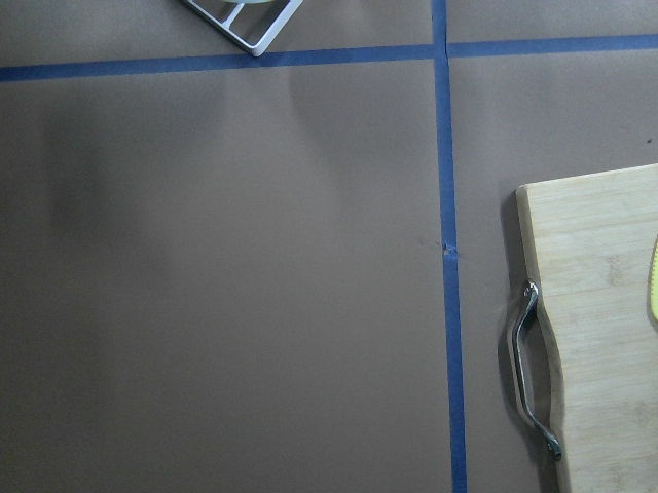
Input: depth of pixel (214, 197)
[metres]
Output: Approx. 0.314 metres.
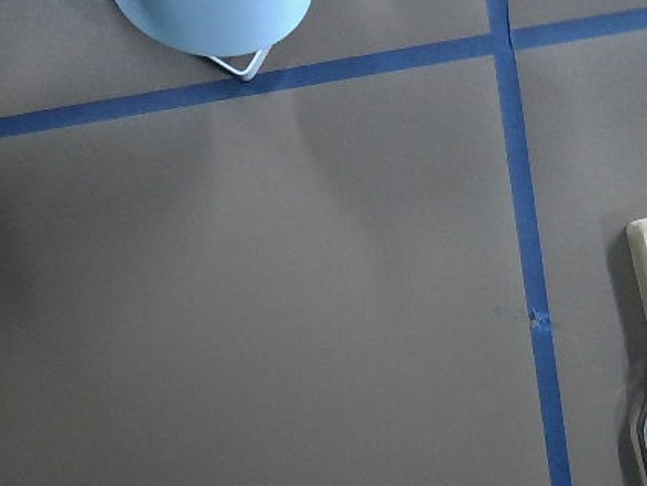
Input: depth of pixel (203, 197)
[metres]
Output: Approx. 0.343 metres.
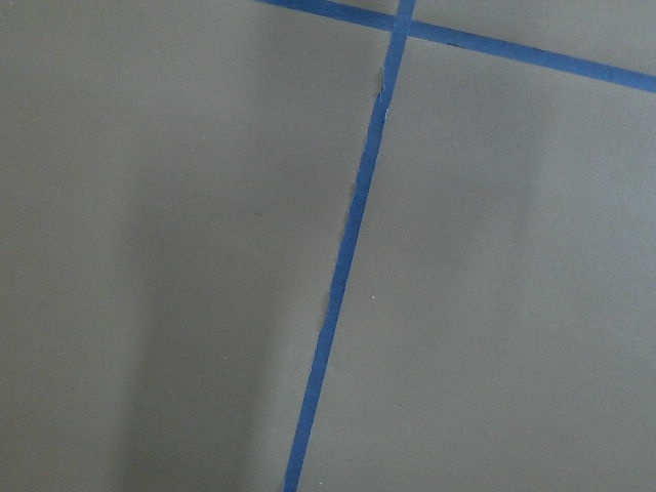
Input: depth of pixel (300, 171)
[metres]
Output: Approx. 0.313 metres.
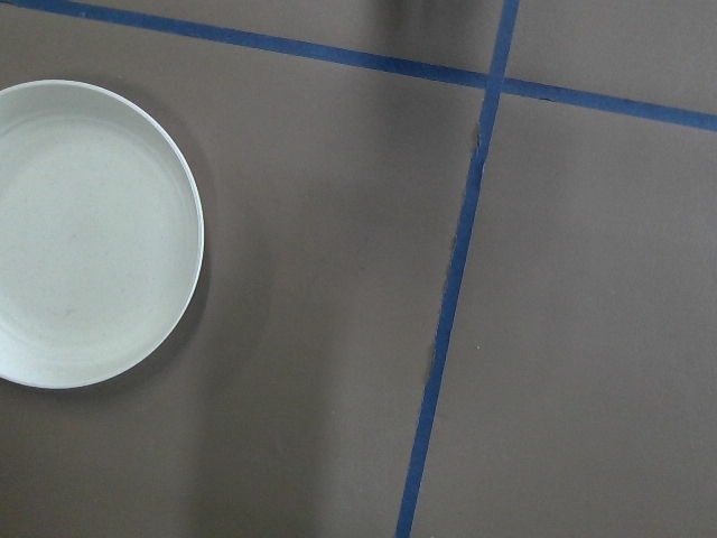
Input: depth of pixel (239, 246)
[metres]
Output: Approx. 0.360 metres.
